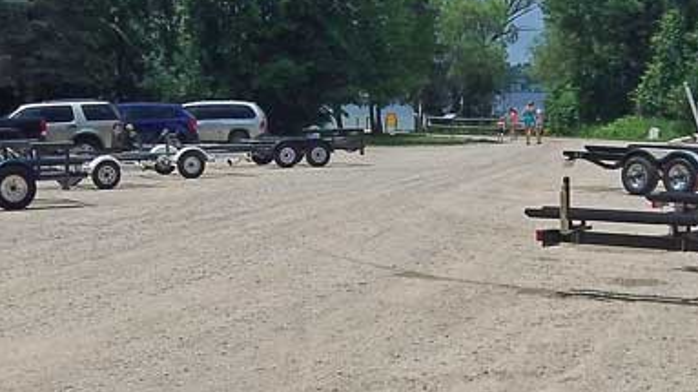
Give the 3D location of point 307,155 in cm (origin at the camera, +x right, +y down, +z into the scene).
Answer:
(-116, -112, 3660)

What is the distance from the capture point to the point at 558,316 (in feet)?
37.6

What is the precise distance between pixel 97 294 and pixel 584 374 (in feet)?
18.0

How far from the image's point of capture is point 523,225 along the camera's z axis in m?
19.6

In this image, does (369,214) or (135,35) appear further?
(135,35)

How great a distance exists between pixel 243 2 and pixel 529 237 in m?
42.2

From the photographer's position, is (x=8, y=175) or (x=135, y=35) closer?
(x=8, y=175)

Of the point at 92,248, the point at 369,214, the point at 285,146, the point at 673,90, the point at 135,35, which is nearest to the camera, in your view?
the point at 92,248

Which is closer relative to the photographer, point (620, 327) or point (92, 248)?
point (620, 327)

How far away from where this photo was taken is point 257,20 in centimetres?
5877

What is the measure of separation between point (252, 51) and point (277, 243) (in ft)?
142

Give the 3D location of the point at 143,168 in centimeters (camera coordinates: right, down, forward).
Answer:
(-545, -73, 3507)

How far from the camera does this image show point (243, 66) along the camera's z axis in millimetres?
59068

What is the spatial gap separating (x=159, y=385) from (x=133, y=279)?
5053 mm

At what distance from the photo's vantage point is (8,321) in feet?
37.1

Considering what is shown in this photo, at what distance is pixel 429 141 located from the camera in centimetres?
6759

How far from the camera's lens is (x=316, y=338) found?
34.4 feet

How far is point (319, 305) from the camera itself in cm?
1205

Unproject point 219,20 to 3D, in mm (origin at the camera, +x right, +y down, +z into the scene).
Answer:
(-5809, -7875, 59220)

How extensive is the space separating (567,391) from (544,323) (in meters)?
2.52

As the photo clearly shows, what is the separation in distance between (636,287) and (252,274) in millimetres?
4045

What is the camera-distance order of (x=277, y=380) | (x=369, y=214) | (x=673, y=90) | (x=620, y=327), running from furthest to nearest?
(x=673, y=90), (x=369, y=214), (x=620, y=327), (x=277, y=380)

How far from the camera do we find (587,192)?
26325mm
